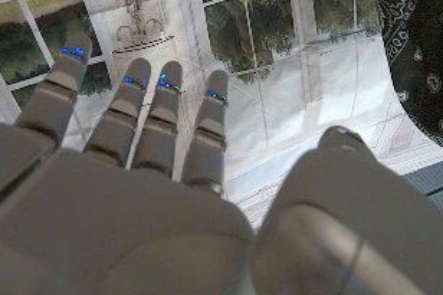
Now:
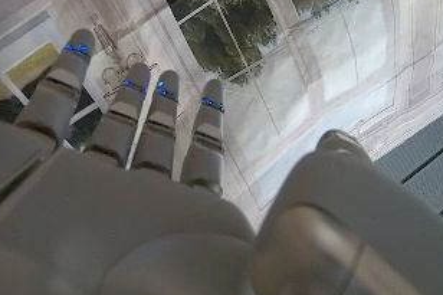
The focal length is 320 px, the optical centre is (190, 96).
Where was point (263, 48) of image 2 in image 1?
[276, 54]
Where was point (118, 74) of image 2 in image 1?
[133, 34]
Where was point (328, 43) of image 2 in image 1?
[336, 69]
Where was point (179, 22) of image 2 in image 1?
[204, 4]
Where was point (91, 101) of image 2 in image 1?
[99, 53]
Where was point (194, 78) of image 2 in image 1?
[204, 62]
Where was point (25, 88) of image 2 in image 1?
[39, 18]
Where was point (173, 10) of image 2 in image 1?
out of view
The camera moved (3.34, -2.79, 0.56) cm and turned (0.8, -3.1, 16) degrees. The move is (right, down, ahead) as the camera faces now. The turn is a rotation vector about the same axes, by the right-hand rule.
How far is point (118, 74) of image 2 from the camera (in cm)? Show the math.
Match in image 1: (133, 34)
Lens distortion: small, but non-square pixels can throw off triangulation
Depth ≈ 54.7 cm
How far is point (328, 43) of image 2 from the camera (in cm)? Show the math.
Match in image 1: (336, 69)
Lens distortion: small, but non-square pixels can throw off triangulation
Depth ≈ 58.8 cm
